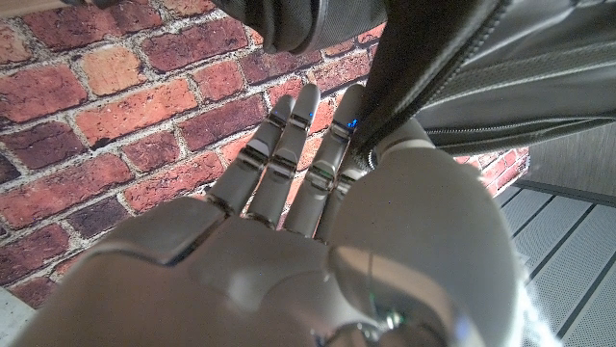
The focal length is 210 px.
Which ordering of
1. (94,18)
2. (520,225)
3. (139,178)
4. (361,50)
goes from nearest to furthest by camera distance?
(94,18) < (139,178) < (361,50) < (520,225)

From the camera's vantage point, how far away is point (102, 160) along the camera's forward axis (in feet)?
1.304

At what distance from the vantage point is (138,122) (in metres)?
0.404

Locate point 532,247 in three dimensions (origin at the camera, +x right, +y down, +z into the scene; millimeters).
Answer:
(1480, 409, 1431)

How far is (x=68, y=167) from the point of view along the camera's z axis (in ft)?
1.245

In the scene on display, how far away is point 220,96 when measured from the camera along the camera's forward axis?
447 millimetres

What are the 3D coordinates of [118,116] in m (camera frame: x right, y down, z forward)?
(-0.352, -0.109, 0.390)

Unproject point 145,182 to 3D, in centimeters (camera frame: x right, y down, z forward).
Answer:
(-33.7, 0.3, 43.5)

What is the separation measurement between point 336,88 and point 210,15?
0.294 meters

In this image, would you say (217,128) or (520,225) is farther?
(520,225)

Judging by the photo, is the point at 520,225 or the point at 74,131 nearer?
the point at 74,131

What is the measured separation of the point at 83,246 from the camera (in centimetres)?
42.0

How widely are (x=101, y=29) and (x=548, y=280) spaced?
82.92 inches

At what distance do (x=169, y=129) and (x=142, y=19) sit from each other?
17.3 centimetres

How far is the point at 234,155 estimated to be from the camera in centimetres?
48.5

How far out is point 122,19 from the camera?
360mm

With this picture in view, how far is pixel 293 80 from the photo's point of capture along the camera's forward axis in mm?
491

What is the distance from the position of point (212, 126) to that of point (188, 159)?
0.083m

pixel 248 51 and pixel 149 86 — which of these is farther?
pixel 248 51

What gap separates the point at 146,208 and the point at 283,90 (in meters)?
0.375

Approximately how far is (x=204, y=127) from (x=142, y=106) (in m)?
0.106

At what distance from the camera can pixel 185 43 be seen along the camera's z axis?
40.1cm

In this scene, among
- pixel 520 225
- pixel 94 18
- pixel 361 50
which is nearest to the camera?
pixel 94 18
